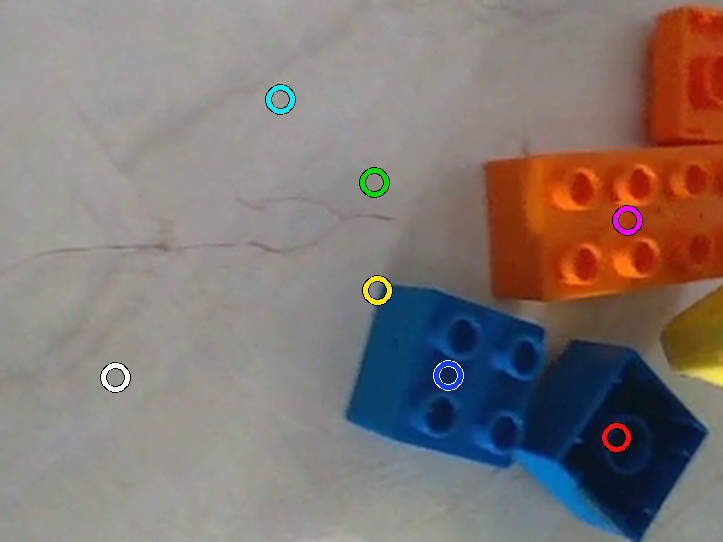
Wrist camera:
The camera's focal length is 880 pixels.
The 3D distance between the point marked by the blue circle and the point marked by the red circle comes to 5.0 cm.
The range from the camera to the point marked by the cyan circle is 18.5 cm.
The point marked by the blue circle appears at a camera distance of 18.3 cm.
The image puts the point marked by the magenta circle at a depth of 20.3 cm.
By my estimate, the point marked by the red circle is 20.8 cm from the camera.
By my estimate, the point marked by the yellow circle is 19.7 cm from the camera.
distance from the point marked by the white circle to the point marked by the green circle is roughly 7.0 cm
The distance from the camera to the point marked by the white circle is 17.0 cm.
